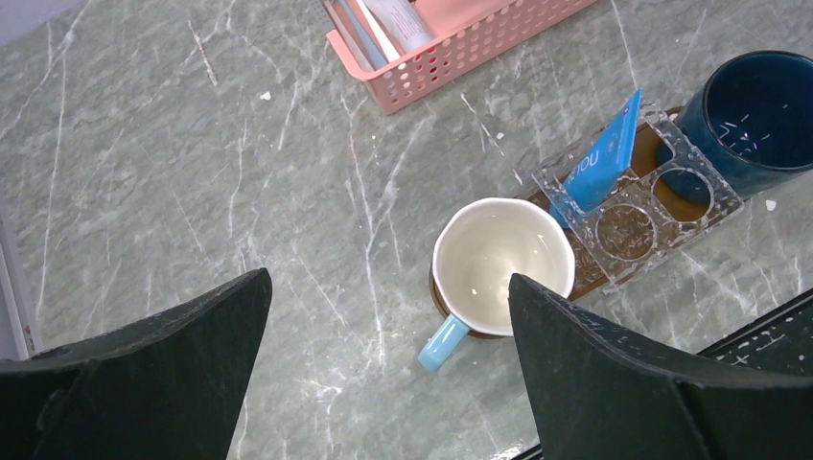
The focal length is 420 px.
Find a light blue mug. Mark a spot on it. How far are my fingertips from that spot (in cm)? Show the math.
Where the fingertips would meet: pixel (388, 281), depth ≈ 14.9 cm
Light blue mug: pixel (500, 240), depth ≈ 27.1 cm
Forward = object depth - fingertip depth = 27.1 - 14.9 = 12.2 cm
Right of the fingertips ≈ 6.9 cm
Down from the fingertips ≈ -1.3 cm
Distance = sqrt(forward^2 + right^2 + down^2) = sqrt(12.2^2 + 6.9^2 + (-1.3)^2) = 14.1 cm
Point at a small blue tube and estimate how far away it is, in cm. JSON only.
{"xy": [588, 184], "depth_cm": 25.6}
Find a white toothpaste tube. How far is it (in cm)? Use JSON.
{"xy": [396, 24], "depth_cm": 43.1}
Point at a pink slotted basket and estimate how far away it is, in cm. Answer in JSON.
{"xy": [478, 28], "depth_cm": 36.6}
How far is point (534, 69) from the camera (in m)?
0.42
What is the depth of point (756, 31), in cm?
40.2
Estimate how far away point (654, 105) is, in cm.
28.5
